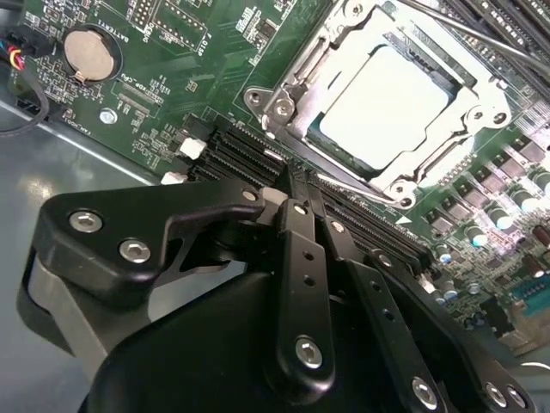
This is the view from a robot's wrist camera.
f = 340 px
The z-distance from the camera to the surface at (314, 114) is 14.6 cm.
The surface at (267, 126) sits 15.3 cm from the camera.
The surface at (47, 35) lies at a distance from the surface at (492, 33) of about 17.9 cm.
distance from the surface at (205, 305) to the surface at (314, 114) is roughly 10.1 cm
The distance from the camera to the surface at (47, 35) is 14.0 cm.
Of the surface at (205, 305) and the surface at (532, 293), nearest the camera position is the surface at (205, 305).
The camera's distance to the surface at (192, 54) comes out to 14.2 cm.
